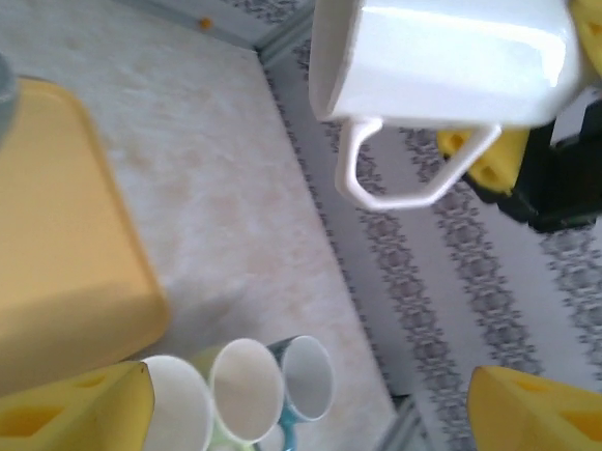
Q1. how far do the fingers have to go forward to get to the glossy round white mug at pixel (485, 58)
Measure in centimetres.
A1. The glossy round white mug at pixel (485, 58) is 8.7cm ahead.

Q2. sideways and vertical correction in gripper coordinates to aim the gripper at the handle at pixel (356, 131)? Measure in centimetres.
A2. To center the handle at pixel (356, 131) on the tool axis, the gripper moves 1.8cm right and 3.8cm up.

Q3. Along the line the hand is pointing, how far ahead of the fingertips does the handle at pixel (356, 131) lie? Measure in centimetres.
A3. It's 9.6cm.

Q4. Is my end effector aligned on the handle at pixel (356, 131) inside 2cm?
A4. nope

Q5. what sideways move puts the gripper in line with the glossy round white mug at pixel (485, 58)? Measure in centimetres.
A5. 6.2cm right or so.

